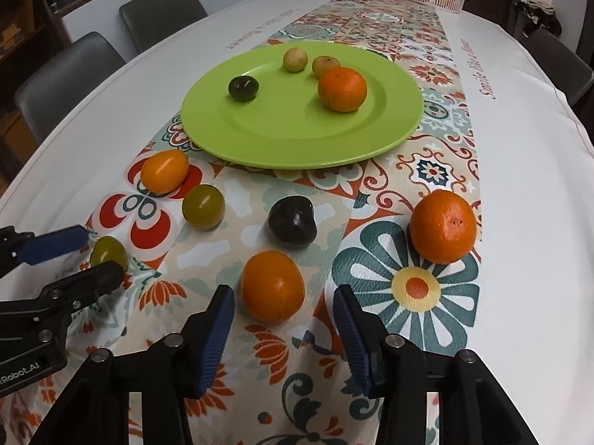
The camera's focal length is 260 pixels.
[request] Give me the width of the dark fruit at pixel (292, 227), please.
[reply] 2.5 cm.
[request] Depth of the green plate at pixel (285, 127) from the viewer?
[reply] 19.9 cm.
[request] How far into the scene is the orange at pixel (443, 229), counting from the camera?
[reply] 11.3 cm.
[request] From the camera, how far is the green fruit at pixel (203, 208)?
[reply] 14.6 cm.
